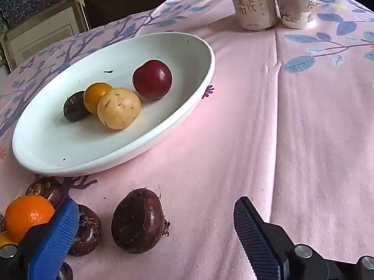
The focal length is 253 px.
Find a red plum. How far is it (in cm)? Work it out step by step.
Position in the image: (151, 79)
Opposite edges: (137, 92), (168, 68)
Apparent size = sqrt((168 - 137)^2 + (92 - 68)^2) = 39 px
True size: about 4.1 cm
Depth = focal length * true size / apparent size = 253 * 4.1 / 39 = 26.6 cm
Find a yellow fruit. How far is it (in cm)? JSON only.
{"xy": [119, 109], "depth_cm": 23.7}
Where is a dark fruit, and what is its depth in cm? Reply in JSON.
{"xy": [137, 219], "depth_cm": 15.0}
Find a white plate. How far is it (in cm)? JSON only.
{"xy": [82, 151], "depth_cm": 25.0}
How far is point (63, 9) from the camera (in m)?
1.113
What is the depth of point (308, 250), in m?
0.068
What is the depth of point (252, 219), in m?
0.091
